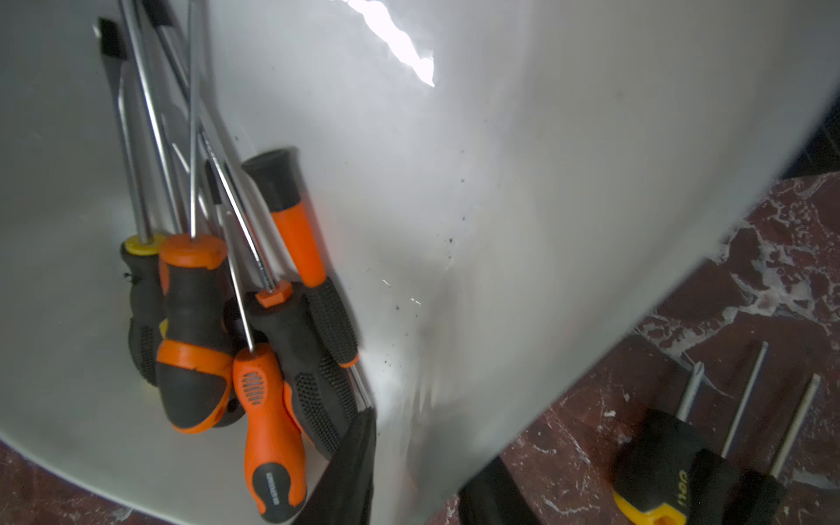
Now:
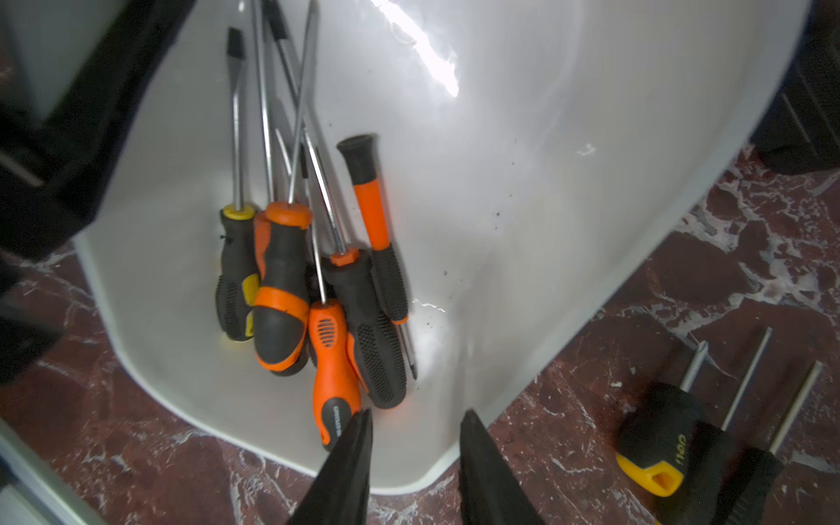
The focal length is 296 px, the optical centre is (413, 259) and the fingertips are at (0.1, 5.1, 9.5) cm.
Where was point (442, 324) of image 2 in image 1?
[401, 362]
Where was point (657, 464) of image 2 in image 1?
[659, 507]
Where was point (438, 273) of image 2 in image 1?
[389, 307]
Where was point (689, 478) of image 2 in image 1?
[692, 517]
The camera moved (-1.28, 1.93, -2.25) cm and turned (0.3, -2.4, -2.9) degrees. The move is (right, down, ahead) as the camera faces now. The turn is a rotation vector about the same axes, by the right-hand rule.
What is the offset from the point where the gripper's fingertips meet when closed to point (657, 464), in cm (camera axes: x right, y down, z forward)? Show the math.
In image 1: (659, 507)
Lens distortion: small
Without the rotation = (659, 507) rotated by (-0.3, 2.4, 2.9) degrees = (668, 532)
Parallax in y = 532 - 464 = 68 px
Pixels from centre = 532 - 259 = 273 px
Depth = (focal length × move down - pixels from centre × move ahead) / parallax = (296 × 1.93 - 273 × (-2.25)) / 68 = (571.28 - (-614.25)) / 68 = 1185.53 / 68 = 17.4 cm
Right of the camera ≈ 14.5 cm
Down from the camera ≈ 11.3 cm
Offset = (right, down, depth) - fingertips = (14.5, 11.3, 17.4) - (0.1, 5.1, 9.5) = (14.4, 6.2, 7.9) cm
Between the fingers? no
